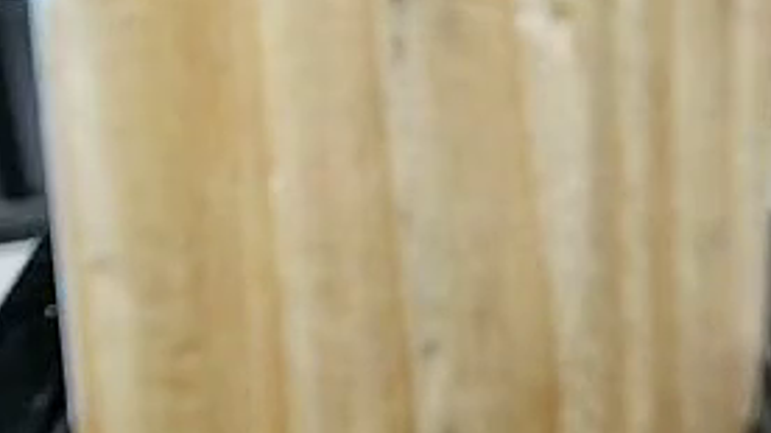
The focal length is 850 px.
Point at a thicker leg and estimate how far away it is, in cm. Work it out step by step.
Location: (412, 110)
Endpoints: (48, 159), (769, 159)
Apparent size = 769 - 48 = 721 px
Real size ~ 5.1 cm
Depth = focal length * real size / apparent size = 850 * 5.1 / 721 = 6.0 cm
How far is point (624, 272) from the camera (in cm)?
6.1
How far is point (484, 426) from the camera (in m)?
0.06
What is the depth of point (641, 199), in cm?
6.1
